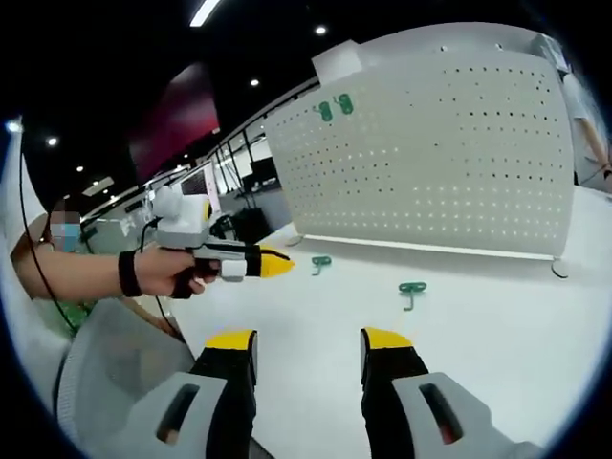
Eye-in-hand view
Q1. What distance separates the surface at x=197, y=217 from the camera (inches)?
A1. 8.5

Q2. How much more distant than the surface at x=455, y=248 is the surface at x=258, y=117 (inches)?
A2. 154.5

Q3. How far is the surface at x=147, y=257 from the surface at x=258, y=117 (inches)?
A3. 202.1

Q4. Could you estimate how far the surface at x=444, y=136 is from the camera (inches)?
A4. 9.8

Q5. Nearer to camera: the surface at x=315, y=379, or the surface at x=213, y=216?
A5. surface at x=315, y=379

Q6. How far is the surface at x=147, y=257 from me, looking through this camera (inches)?
A6. 7.6

